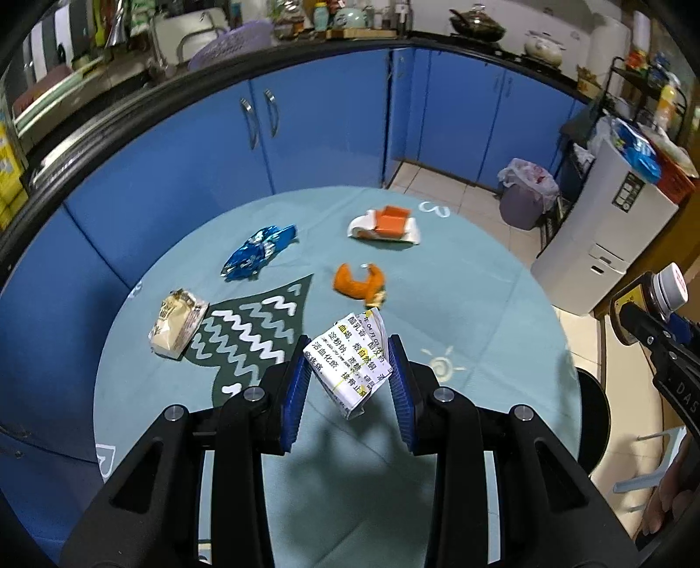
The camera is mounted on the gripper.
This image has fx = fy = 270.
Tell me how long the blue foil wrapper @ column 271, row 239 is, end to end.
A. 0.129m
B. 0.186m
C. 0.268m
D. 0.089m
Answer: D. 0.089m
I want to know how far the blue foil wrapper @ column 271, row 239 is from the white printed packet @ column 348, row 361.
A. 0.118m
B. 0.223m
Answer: B. 0.223m
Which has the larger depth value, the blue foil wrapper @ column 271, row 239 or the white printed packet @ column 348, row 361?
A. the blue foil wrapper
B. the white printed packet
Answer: A. the blue foil wrapper
